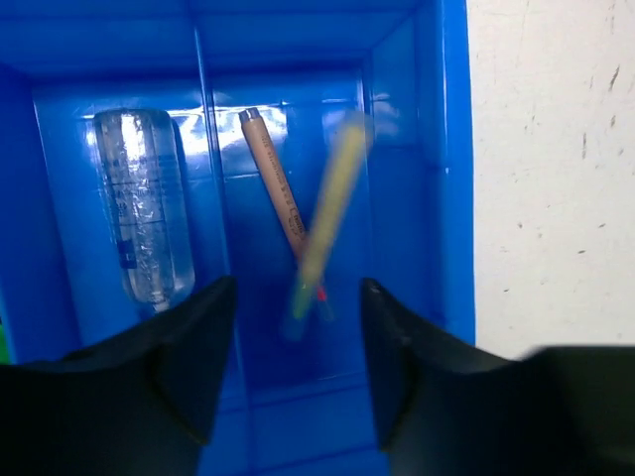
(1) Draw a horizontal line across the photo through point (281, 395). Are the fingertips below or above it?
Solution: above
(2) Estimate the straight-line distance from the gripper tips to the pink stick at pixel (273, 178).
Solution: 73 mm
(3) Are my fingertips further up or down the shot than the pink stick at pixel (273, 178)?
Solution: down
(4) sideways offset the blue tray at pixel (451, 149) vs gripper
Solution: right by 57 mm
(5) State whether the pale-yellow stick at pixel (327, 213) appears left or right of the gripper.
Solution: right
